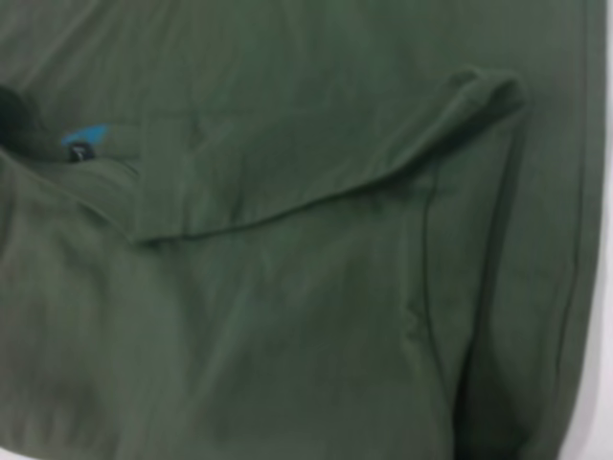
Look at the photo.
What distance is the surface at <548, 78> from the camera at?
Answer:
10.1 inches
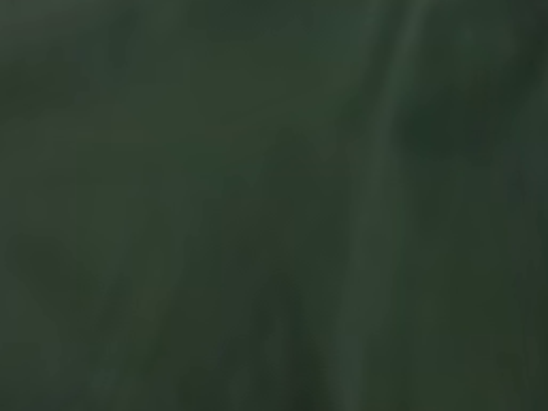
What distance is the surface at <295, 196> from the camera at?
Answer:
12.0 inches
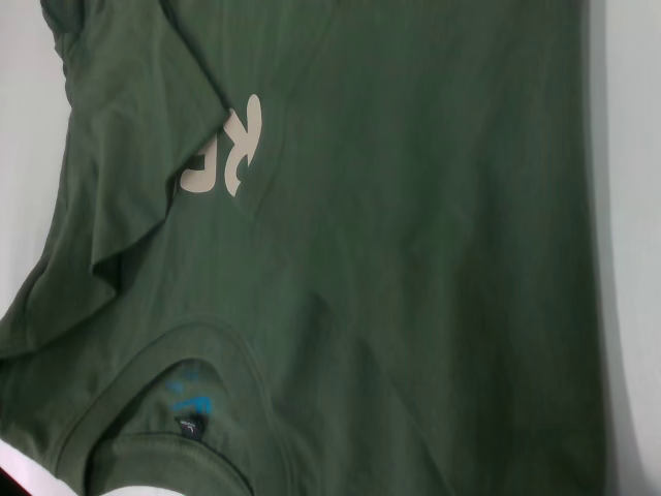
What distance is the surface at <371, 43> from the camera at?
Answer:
10.0 inches
